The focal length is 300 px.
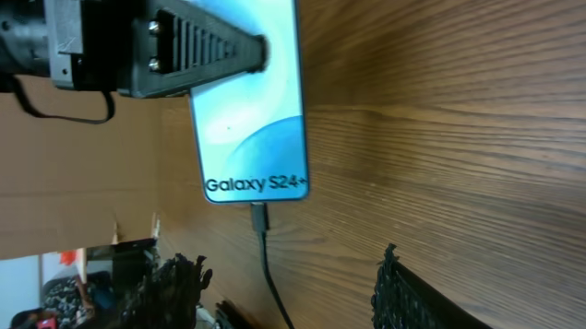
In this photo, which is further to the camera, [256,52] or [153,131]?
[153,131]

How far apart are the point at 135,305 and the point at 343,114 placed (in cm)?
31.5

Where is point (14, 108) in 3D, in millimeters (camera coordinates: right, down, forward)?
(-607, -123, 641)

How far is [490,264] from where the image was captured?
0.240 metres

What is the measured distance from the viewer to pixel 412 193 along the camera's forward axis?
0.289 m

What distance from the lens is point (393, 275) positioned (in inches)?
3.27

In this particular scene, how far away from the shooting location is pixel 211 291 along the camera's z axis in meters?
0.617

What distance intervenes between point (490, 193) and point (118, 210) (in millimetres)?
844

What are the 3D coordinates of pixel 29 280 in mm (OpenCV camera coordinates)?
(-2601, 1146, 2911)

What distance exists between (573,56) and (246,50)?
8.59 inches

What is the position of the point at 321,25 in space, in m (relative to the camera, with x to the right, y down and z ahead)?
(0.036, -0.175, 0.374)

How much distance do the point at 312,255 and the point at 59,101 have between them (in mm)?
698

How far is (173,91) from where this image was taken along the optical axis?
18.4cm

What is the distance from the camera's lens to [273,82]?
18.5 cm

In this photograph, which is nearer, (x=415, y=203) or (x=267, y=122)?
(x=267, y=122)

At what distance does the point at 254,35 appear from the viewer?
0.579ft

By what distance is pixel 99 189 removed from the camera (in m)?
0.758

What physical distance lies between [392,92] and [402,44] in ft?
0.153

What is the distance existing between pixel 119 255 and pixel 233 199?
3757 mm

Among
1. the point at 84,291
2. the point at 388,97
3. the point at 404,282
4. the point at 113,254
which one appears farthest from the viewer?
the point at 113,254

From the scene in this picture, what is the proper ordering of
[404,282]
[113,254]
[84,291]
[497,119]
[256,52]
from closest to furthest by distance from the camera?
1. [404,282]
2. [256,52]
3. [497,119]
4. [84,291]
5. [113,254]

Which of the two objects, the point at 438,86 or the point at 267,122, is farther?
the point at 438,86

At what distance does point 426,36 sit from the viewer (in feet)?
0.903
